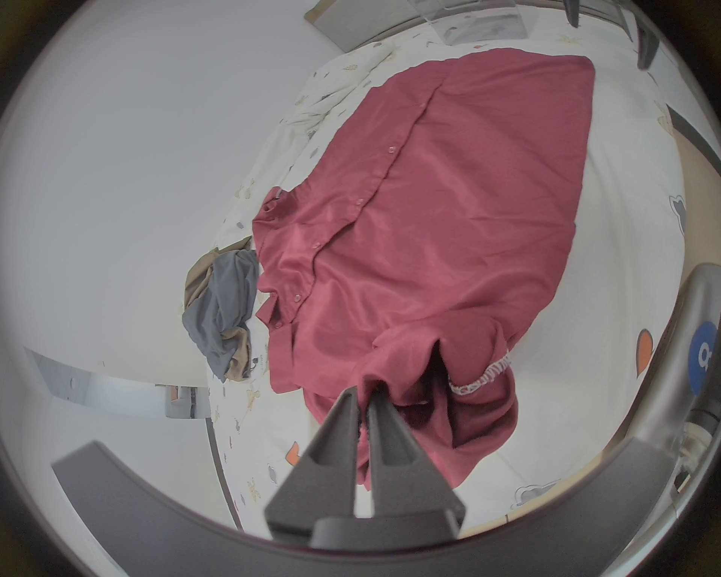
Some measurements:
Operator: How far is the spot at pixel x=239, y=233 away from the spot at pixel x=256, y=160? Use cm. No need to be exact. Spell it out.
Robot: Forty-nine centimetres
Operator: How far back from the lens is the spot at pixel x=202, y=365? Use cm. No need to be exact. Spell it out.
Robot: One hundred forty-two centimetres
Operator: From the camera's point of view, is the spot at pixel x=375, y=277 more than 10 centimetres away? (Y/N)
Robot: Y
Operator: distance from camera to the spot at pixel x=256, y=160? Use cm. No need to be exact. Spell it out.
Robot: Eighty-seven centimetres
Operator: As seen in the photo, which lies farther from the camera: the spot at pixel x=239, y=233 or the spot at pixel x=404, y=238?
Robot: The spot at pixel x=239, y=233
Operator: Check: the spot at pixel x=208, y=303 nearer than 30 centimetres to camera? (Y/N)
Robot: N
